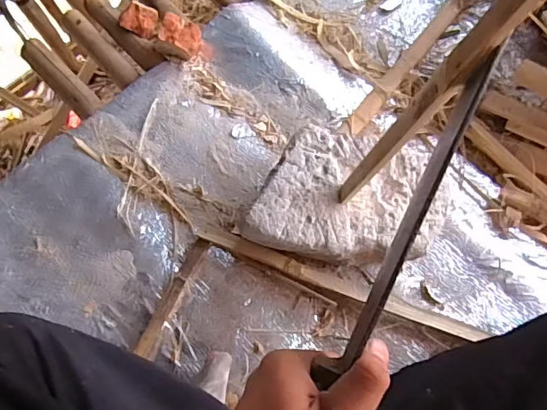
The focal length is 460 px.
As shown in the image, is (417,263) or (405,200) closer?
(405,200)

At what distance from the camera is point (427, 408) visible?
0.45m

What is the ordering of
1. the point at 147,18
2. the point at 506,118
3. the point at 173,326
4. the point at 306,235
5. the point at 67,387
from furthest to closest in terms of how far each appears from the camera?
the point at 147,18 > the point at 506,118 > the point at 173,326 > the point at 306,235 > the point at 67,387

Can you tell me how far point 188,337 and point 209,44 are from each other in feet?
1.48

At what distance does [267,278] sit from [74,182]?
0.991 feet

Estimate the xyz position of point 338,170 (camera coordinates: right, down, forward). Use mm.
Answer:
(76, -41, 535)

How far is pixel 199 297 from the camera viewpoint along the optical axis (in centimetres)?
58.2

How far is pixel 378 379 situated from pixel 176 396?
0.829 feet

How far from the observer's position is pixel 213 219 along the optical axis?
0.62 meters

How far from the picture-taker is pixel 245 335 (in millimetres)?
562

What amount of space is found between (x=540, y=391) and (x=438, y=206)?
8.04 inches

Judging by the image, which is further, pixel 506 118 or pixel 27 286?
pixel 506 118

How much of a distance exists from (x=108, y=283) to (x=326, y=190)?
0.30 m

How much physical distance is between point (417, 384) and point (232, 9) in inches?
24.08

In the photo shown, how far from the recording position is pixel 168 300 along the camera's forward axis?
0.57 metres

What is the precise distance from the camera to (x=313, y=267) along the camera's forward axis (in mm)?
592

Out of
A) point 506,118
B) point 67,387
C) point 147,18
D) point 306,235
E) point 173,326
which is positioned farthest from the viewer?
point 147,18

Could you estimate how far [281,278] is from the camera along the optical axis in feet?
1.94

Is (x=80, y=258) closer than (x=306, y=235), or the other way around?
(x=306, y=235)

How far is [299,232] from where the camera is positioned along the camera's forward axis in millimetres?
514

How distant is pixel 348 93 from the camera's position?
0.69m

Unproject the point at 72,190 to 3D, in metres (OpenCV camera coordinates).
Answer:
(-0.279, -0.021, 0.636)

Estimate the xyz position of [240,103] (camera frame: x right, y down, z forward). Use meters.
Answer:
(-0.050, -0.154, 0.688)
